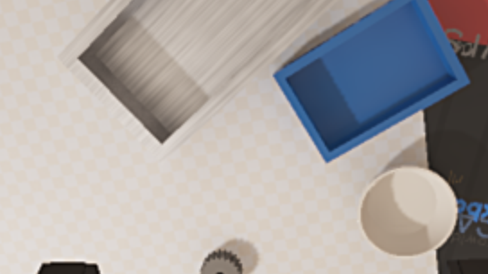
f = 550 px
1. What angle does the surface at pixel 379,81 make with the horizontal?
approx. 0°
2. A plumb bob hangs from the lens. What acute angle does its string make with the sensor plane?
approx. 76°
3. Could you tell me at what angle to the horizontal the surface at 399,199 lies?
approx. 0°
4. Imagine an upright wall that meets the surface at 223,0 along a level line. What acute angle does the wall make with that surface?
approx. 90°
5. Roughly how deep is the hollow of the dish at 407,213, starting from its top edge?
approx. 1.9 cm
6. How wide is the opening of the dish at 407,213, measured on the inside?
approx. 5.5 cm
